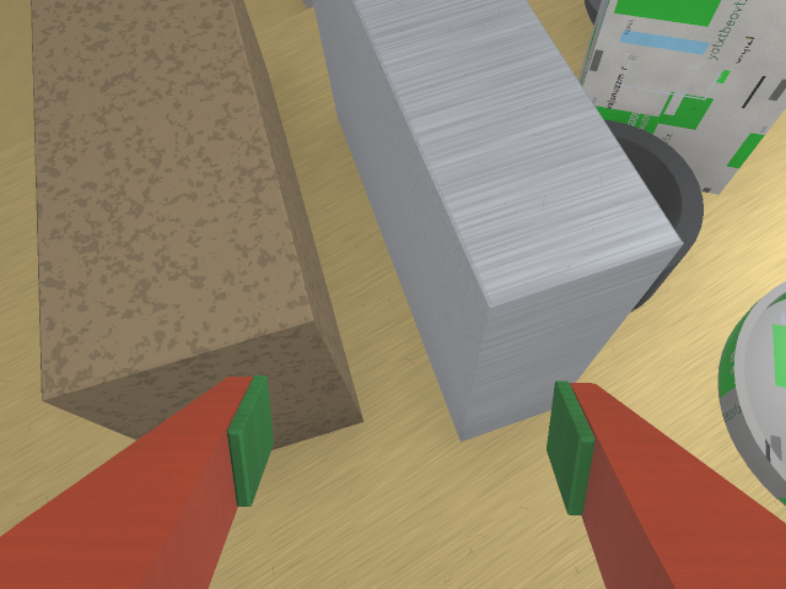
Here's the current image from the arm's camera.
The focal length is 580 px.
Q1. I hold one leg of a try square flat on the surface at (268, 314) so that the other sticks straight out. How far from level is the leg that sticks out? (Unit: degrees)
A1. 90°

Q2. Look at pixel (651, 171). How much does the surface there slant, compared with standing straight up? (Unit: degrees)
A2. 0°

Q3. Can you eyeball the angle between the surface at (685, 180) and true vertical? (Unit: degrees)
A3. 90°

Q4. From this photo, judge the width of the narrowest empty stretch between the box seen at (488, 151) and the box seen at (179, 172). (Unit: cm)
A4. 4 centimetres

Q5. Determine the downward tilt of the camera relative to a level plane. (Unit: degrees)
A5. 65°

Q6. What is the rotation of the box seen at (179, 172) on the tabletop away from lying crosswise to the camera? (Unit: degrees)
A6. 74°

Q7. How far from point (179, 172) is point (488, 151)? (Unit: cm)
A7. 11 centimetres

